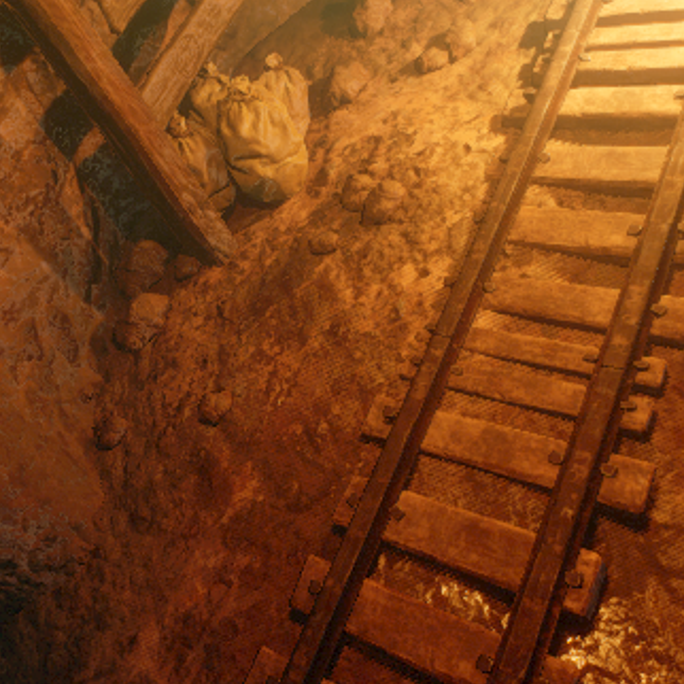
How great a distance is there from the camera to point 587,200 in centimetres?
365

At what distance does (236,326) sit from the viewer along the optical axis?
3.96 meters

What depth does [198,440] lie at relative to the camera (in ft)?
11.8

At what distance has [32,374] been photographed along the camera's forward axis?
363cm

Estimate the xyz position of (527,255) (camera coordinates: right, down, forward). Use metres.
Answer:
(0.88, -0.41, 3.52)

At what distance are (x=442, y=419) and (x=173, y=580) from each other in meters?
1.50

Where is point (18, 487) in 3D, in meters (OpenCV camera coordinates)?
(-1.65, 0.74, 3.22)

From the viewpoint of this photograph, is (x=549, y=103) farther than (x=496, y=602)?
Yes

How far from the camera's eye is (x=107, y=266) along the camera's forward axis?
439 cm

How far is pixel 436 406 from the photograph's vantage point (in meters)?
3.15

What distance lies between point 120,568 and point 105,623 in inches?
10.7

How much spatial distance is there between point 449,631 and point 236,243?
105 inches

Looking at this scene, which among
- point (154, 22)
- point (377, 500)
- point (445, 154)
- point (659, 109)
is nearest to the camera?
point (377, 500)

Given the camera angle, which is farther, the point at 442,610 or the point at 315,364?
the point at 315,364

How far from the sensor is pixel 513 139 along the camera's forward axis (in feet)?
13.2

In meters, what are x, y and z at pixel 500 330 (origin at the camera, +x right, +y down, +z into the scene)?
(0.71, -0.04, 3.33)

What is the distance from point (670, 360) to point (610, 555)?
2.87 ft

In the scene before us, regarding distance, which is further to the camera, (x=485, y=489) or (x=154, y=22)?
(x=154, y=22)

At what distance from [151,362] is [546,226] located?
230 cm

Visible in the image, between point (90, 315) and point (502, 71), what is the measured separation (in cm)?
300

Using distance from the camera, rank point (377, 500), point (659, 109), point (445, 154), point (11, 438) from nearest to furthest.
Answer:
point (377, 500), point (11, 438), point (659, 109), point (445, 154)

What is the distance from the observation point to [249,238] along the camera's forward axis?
4325 mm

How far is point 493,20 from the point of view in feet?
15.7
